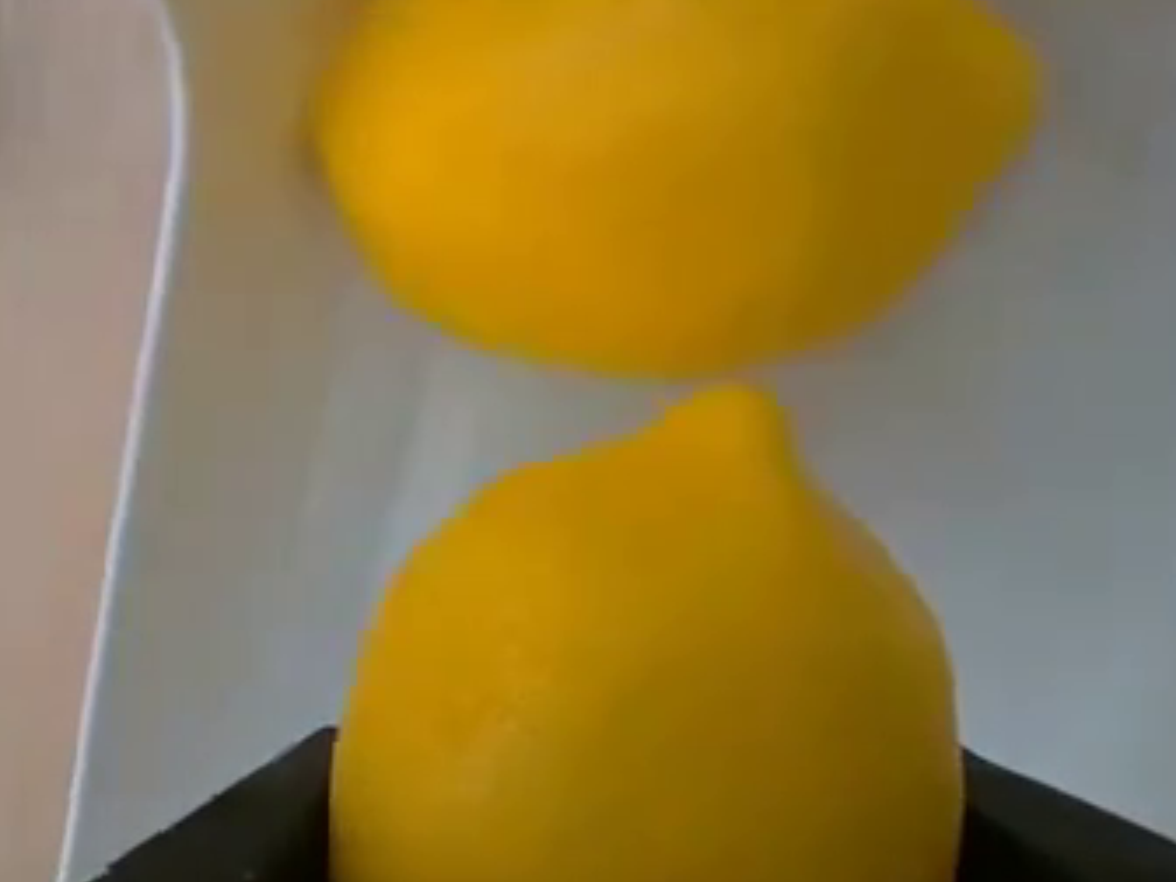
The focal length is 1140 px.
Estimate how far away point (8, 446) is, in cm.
18.0
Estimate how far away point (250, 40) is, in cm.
14.9
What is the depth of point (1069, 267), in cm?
14.4
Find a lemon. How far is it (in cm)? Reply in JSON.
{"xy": [663, 152], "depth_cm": 10.5}
